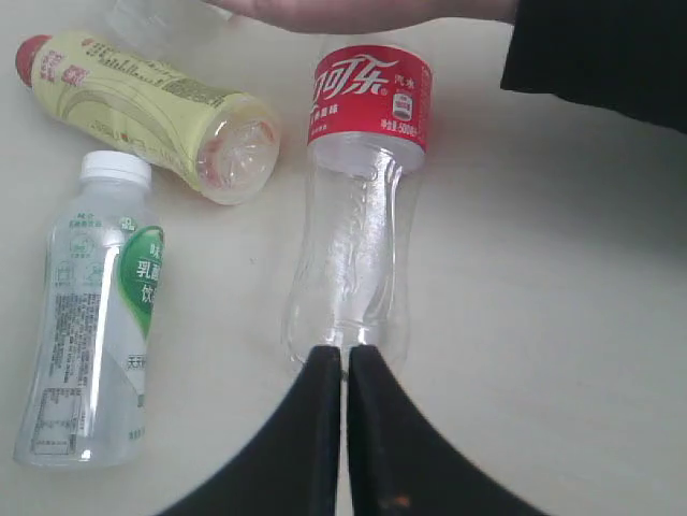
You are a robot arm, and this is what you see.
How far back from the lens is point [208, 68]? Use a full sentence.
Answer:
The camera sees point [208, 68] at a depth of 0.375 m.
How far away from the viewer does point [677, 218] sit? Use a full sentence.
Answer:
Looking through the camera, point [677, 218] is about 0.249 m away.
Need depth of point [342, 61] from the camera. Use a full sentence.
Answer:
From the lens, point [342, 61] is about 0.262 m away.
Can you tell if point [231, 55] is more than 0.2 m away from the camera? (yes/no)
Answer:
yes
